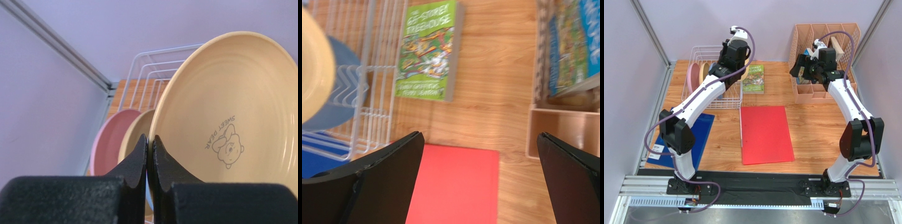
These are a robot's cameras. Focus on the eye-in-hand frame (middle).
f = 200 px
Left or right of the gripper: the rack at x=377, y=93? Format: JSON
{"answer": "left"}
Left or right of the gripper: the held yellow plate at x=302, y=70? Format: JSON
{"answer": "left"}
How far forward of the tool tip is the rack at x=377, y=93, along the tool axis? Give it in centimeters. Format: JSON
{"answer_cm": 26}
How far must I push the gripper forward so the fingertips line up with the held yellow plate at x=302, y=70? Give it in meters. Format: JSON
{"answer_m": 0.12}
